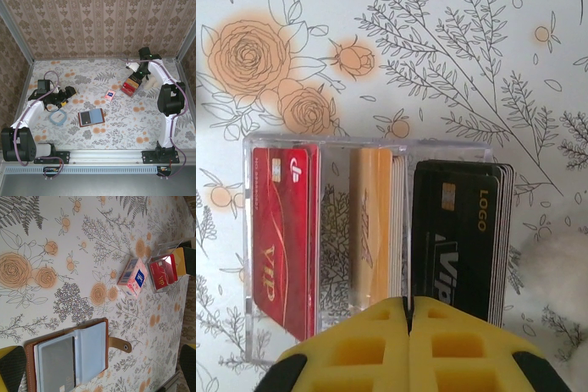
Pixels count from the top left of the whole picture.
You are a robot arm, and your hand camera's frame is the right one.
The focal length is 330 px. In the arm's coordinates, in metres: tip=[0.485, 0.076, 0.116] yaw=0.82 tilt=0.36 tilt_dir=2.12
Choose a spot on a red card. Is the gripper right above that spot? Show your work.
Red card: at (282, 232)
Spot straight below the gripper: (398, 277)
Offset right in the picture ≈ -0.052 m
Offset up in the picture ≈ 0.010 m
Picture right, in the arm's axes = (cos(yaw), sin(yaw)) = (cos(0.82), sin(0.82)) = (0.682, 0.731)
Picture up, in the arm's axes = (-sin(yaw), cos(yaw)) = (-0.731, 0.682)
Move = offset right × picture right + offset up × picture up = -0.052 × (0.682, 0.731) + 0.010 × (-0.731, 0.682) = (-0.043, -0.031) m
Goal = tip + move = (0.485, 0.076) + (-0.043, -0.031) = (0.442, 0.045) m
Length of the move = √((-0.043)² + (-0.031)²) = 0.053 m
Lined up (within 0.02 m)? 0.053 ≥ 0.02, so no
